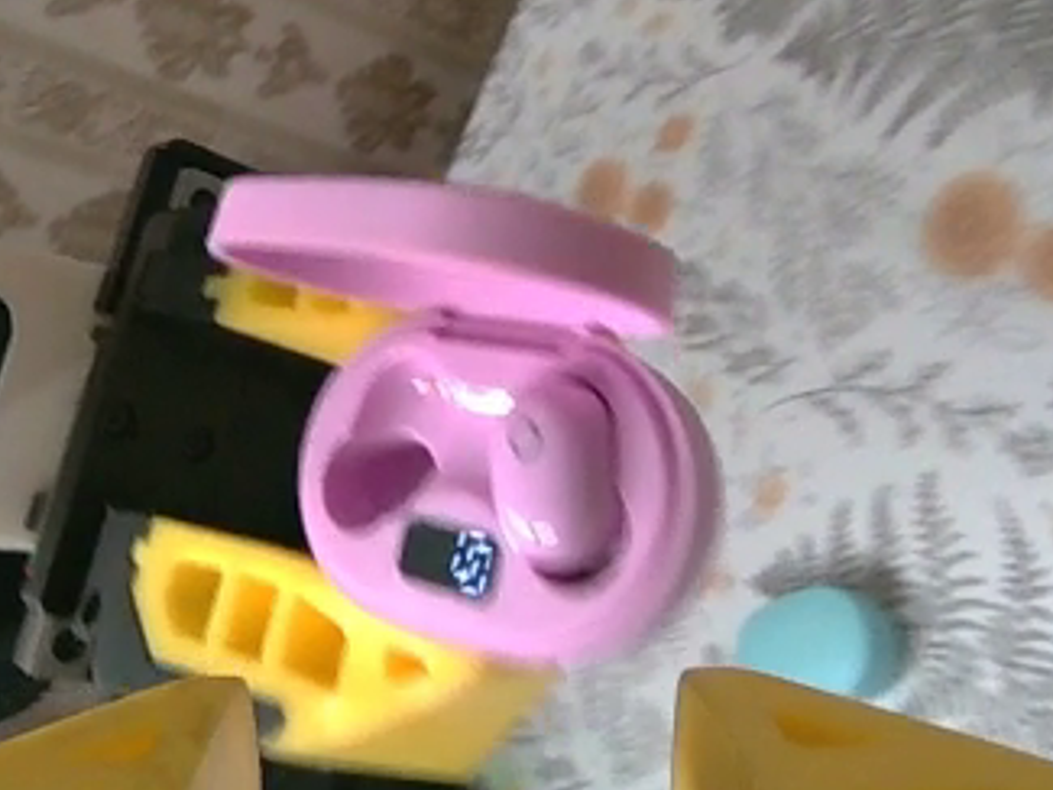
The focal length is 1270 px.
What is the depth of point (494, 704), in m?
0.169
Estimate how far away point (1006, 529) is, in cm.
42.4
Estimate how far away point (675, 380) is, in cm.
56.9
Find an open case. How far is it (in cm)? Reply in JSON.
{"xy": [507, 445], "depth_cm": 14.7}
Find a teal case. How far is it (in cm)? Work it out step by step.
Position in the image: (824, 639)
Edges: (750, 613), (909, 658)
Span in the image = sqrt((909 - 750)^2 + (658 - 613)^2) = 165 px
Real span: about 5.7 cm
Distance from the camera = focal length * real span / span in the image = 1270 * 5.7 / 165 = 43.9 cm
